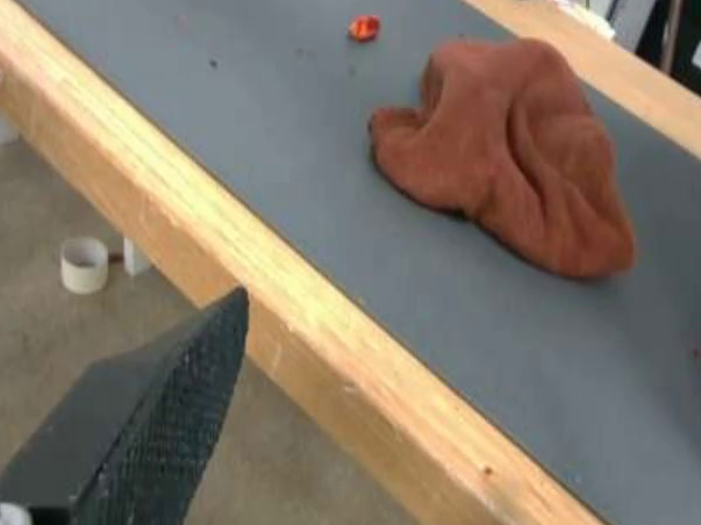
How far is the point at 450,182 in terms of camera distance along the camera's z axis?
0.253m

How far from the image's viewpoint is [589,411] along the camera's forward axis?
0.198 m

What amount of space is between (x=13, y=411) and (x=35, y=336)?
0.148m

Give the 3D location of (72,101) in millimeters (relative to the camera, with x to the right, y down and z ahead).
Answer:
(-107, -47, 240)

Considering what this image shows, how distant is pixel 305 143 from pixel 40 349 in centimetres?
102.2

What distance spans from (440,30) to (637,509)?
1.143 feet

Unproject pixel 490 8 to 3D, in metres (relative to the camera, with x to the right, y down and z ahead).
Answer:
(0.148, -0.200, 0.584)

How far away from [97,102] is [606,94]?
42.6 centimetres

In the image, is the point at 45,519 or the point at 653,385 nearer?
the point at 45,519

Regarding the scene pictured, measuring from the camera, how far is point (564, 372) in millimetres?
208

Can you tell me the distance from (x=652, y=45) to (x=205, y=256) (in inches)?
101.61

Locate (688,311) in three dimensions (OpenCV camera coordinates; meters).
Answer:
(0.173, 0.019, 0.267)

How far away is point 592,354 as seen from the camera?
0.221 meters

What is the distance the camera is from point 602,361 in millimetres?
220

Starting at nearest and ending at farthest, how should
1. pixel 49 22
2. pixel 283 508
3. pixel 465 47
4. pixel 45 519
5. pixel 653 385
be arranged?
1. pixel 45 519
2. pixel 653 385
3. pixel 49 22
4. pixel 465 47
5. pixel 283 508

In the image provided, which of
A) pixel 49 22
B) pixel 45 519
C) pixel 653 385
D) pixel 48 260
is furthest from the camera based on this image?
pixel 48 260

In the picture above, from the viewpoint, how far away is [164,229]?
0.708ft

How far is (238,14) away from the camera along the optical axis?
350mm

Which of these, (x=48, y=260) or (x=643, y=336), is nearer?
(x=643, y=336)

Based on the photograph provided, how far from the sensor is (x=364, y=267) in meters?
0.219

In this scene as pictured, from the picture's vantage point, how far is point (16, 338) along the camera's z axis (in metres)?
1.128

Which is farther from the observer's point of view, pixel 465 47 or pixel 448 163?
pixel 465 47

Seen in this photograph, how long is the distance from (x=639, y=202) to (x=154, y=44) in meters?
0.287
